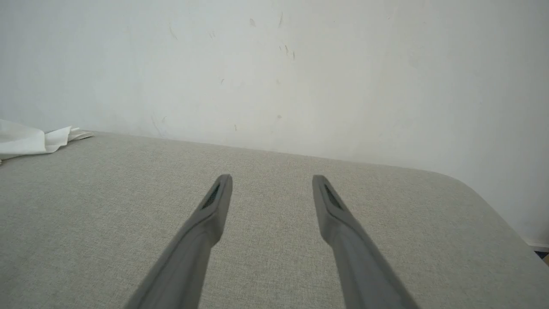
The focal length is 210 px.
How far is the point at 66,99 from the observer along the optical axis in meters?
0.660

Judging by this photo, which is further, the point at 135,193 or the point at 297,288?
the point at 135,193

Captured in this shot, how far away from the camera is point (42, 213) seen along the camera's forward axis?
0.880ft

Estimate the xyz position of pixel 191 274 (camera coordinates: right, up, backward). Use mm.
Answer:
(-25, -37, -64)

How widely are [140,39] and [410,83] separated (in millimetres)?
652

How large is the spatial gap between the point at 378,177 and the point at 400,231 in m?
0.137

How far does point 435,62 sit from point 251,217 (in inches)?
18.92

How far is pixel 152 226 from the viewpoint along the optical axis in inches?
10.32

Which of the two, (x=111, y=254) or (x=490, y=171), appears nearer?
(x=111, y=254)

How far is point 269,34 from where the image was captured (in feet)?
1.516

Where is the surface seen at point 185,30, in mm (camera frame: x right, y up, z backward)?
(-205, 290, -491)

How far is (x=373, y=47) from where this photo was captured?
437 millimetres

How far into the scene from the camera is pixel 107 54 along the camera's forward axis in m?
0.557

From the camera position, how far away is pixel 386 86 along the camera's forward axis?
47.0 centimetres

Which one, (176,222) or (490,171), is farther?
(490,171)

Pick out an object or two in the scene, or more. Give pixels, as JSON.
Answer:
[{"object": "garment", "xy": [30, 139]}]

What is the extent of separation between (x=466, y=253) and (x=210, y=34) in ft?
1.994

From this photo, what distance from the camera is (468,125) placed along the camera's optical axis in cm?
47.5
